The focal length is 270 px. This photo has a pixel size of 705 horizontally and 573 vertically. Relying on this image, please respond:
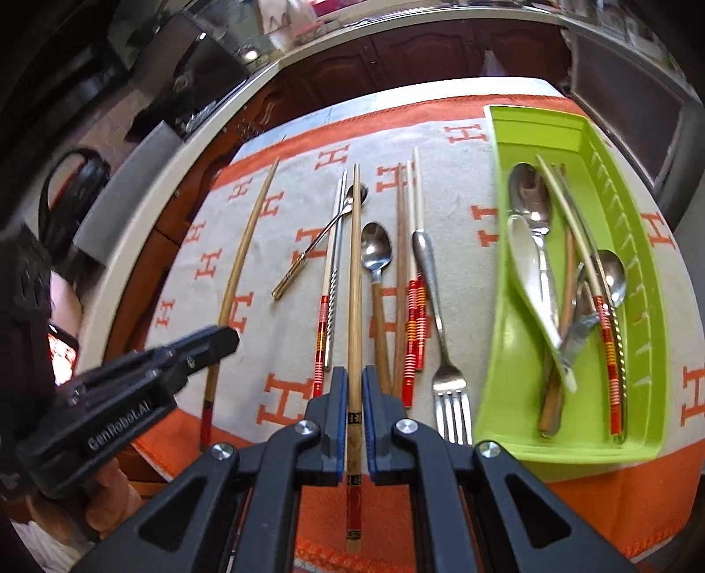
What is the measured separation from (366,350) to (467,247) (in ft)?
0.36

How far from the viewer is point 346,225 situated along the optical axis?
0.25 meters

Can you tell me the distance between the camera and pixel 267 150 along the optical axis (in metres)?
0.42

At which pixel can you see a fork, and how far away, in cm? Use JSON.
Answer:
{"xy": [447, 383], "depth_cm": 15.7}

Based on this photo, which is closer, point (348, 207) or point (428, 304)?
point (428, 304)

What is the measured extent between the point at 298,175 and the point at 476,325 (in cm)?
29.5

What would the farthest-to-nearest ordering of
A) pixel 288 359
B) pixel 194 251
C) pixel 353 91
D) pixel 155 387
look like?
pixel 353 91
pixel 194 251
pixel 288 359
pixel 155 387

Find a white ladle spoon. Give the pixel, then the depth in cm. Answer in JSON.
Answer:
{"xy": [531, 282], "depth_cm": 15.4}

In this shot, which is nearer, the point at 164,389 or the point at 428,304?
the point at 164,389

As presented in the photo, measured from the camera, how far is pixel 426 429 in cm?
7.7

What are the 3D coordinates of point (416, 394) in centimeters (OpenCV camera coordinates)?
(4.0, 5.8, 16.4)

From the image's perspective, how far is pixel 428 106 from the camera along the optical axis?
0.30m

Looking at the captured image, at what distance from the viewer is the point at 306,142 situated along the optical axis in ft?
1.23

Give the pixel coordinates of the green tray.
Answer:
[638, 246]

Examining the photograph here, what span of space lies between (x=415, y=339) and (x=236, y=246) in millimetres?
255

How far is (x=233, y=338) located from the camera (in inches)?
6.09

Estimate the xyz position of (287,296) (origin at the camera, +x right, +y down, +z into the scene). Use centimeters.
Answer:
(-6.1, -0.7, 24.3)

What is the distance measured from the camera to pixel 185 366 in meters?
0.12

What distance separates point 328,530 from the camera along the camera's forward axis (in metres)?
0.14

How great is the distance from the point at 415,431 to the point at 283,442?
4.1 centimetres
